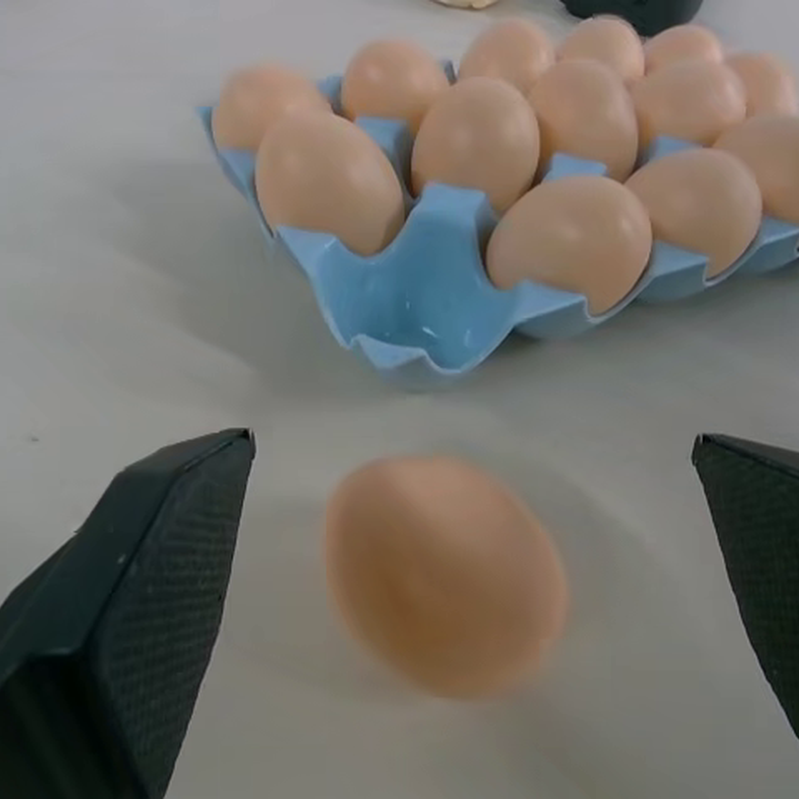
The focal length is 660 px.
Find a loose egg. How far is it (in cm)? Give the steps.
Position in the image: (443, 575)
Endpoints: (336, 490), (543, 652)
Apparent size = √((543 − 336)² + (652 − 490)²) = 263 px
Actual size ≈ 4.7 cm
Depth = focal length × actual size ÷ apparent size = 660 × 4.7 ÷ 263 = 11.8 cm
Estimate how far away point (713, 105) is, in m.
0.208
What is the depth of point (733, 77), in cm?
21.3
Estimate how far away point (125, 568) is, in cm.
6.1
